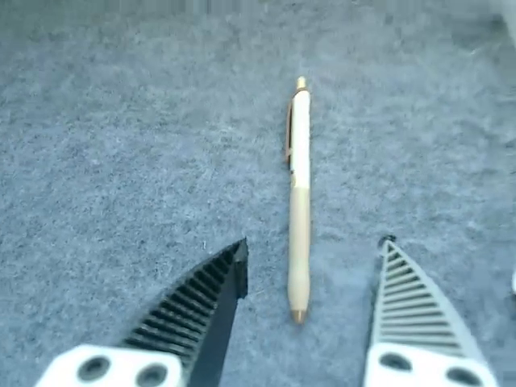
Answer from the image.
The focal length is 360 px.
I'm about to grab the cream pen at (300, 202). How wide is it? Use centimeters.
approx. 1.0 centimeters
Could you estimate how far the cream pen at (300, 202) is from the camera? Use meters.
approx. 0.188 meters
